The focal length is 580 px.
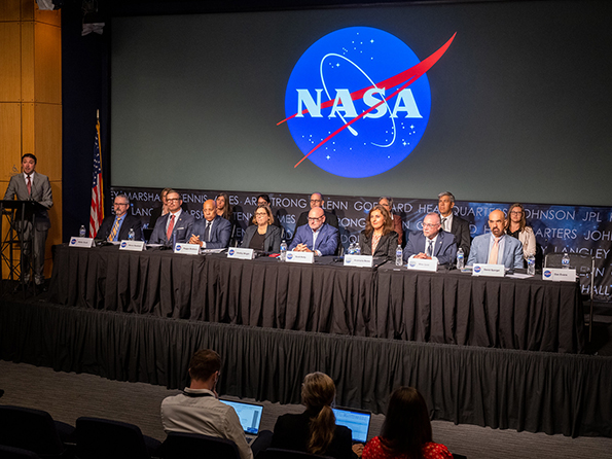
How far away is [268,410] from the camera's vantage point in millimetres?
4456

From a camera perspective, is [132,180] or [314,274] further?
[132,180]

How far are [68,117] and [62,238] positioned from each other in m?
1.64

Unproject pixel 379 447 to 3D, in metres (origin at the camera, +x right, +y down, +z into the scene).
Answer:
(0.29, 0.86, 2.26)

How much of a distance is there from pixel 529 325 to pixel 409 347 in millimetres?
906

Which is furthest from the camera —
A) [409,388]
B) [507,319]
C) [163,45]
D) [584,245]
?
[163,45]

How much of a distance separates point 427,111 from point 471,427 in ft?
14.3

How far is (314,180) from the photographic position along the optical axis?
7.86m

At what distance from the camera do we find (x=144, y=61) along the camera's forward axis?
27.7ft

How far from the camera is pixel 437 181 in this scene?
7.42 m

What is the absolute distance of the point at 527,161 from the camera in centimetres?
710

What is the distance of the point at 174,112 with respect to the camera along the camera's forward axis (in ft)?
27.5

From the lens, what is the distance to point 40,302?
17.7 feet

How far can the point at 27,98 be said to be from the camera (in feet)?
23.7

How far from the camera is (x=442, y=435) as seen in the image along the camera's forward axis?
4.07 m

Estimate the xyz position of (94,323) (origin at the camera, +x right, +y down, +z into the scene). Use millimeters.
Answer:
(-1851, 822, 5048)

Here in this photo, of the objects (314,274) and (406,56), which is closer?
(314,274)

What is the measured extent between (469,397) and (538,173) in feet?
12.5

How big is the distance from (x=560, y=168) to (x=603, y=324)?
229cm

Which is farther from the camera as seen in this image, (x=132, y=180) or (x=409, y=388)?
(x=132, y=180)

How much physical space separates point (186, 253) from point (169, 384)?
3.66 feet

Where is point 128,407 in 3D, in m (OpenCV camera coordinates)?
(-1.37, 1.36, 4.44)

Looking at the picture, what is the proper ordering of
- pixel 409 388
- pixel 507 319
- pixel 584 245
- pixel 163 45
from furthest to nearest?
pixel 163 45 > pixel 584 245 > pixel 507 319 > pixel 409 388
